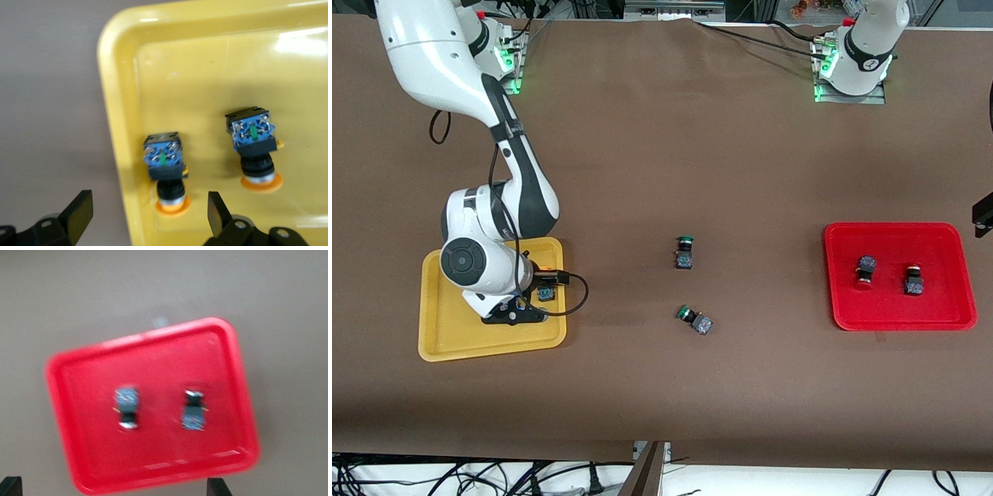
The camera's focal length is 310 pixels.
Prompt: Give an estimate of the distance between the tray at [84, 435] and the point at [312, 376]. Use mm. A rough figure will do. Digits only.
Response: 423

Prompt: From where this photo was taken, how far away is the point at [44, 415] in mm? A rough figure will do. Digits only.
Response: 584

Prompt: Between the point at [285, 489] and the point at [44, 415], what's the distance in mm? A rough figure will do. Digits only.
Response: 467

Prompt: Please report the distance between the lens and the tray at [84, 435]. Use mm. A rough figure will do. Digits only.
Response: 583

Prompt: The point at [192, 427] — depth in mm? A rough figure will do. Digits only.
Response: 552

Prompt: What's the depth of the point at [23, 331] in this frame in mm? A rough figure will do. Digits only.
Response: 562

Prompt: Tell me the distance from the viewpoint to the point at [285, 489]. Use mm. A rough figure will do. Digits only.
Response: 590

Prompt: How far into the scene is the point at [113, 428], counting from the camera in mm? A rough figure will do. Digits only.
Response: 582

